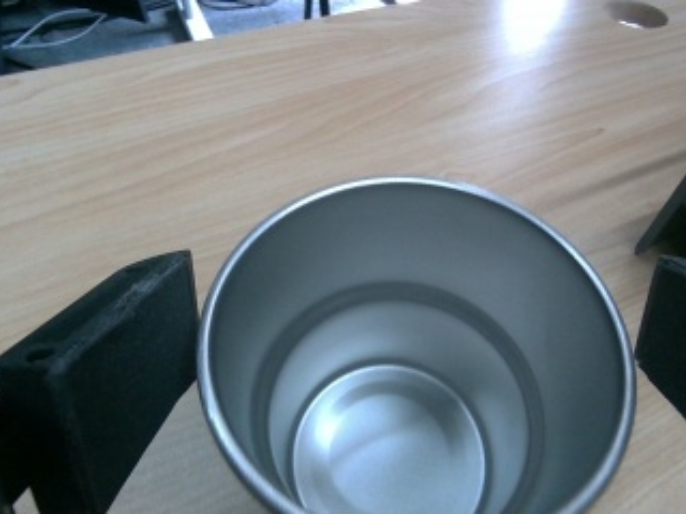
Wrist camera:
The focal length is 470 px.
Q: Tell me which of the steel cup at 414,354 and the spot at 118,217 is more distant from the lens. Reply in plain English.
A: Ranking the steel cup at 414,354 and the spot at 118,217 by depth, the farther comes out as the spot at 118,217.
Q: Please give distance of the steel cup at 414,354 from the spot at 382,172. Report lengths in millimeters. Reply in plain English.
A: In the real scene, the steel cup at 414,354 and the spot at 382,172 are separated by 128 millimetres, point to point.
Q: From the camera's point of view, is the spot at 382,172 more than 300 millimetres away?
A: No
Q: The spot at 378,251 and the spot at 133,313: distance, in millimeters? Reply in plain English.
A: The estimated distance from the spot at 133,313 to the spot at 378,251 is 62 millimetres.
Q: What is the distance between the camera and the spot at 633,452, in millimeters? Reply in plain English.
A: From the viewpoint of this photo, the spot at 633,452 is 148 millimetres away.
